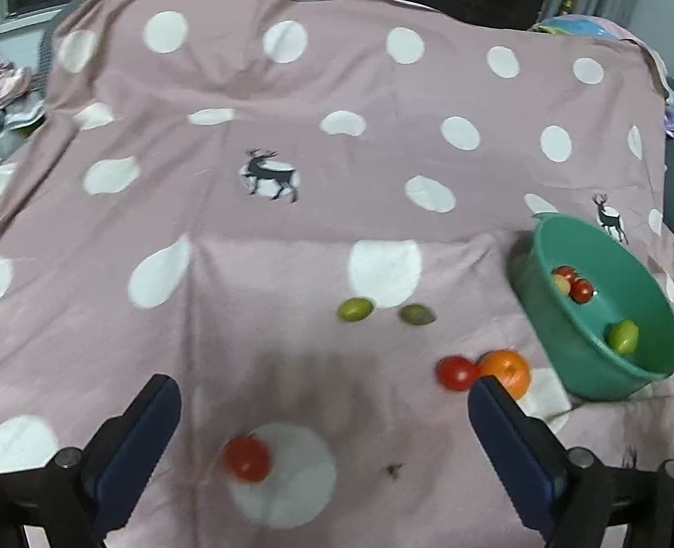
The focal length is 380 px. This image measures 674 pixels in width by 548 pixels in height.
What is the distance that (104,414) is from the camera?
0.659 feet

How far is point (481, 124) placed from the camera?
58.7cm

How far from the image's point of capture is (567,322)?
254mm

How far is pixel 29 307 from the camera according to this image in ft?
0.763

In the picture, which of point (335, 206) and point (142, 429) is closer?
point (142, 429)

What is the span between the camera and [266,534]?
0.577 ft

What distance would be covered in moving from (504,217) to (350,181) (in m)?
0.213

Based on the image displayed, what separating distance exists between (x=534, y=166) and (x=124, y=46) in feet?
2.344

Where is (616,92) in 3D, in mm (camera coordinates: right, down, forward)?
(563, -364, 528)

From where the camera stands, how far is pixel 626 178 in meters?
0.556

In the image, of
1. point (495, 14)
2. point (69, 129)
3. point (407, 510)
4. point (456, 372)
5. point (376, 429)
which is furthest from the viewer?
point (495, 14)

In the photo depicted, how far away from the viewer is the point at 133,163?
0.377m

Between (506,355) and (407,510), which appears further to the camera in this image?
(506,355)

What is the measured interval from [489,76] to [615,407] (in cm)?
58.8

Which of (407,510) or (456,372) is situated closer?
(407,510)

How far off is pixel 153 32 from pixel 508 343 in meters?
0.622

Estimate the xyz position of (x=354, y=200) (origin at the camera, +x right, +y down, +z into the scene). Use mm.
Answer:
(20, -82, 418)

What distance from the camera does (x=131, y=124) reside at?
432mm

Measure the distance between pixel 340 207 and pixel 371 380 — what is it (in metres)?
0.204

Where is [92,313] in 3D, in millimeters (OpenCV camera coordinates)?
(-193, 31, 249)

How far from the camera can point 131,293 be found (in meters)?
0.271

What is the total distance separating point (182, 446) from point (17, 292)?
0.213 meters

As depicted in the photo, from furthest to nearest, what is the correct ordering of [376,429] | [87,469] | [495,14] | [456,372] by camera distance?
1. [495,14]
2. [456,372]
3. [376,429]
4. [87,469]
